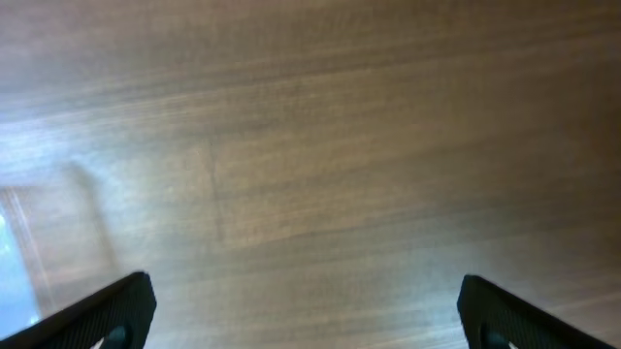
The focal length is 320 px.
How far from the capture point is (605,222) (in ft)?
0.977

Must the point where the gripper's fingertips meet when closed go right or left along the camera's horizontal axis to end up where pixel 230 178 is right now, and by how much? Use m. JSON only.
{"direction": "left", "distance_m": 0.070}

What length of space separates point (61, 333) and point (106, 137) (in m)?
0.267

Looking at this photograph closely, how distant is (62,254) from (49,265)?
16 millimetres

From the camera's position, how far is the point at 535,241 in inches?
11.69

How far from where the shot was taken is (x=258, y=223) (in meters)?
0.289

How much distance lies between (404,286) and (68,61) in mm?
368

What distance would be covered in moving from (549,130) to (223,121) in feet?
0.993

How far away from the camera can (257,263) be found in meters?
0.291

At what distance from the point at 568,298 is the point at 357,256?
0.209 metres

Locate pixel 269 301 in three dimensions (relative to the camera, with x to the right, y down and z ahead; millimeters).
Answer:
(-36, 120, 293)

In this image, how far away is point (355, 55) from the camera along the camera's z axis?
0.284 m

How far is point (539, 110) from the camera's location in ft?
0.954

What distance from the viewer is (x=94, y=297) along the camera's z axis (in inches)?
2.87

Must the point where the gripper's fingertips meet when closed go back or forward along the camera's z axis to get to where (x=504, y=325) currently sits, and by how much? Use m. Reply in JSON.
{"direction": "back", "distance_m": 0.021}

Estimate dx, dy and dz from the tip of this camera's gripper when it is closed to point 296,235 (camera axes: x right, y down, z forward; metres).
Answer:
(-0.010, 0.022, 0.196)

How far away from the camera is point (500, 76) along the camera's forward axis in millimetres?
288

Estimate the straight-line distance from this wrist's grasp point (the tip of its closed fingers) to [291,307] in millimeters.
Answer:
220

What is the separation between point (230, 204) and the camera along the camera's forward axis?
28.8 centimetres

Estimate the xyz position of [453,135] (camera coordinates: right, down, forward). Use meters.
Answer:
(0.135, -0.035, 0.290)

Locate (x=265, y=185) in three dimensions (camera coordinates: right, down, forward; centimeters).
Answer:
(-3.8, 1.1, 28.7)

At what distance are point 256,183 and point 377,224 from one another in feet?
0.387
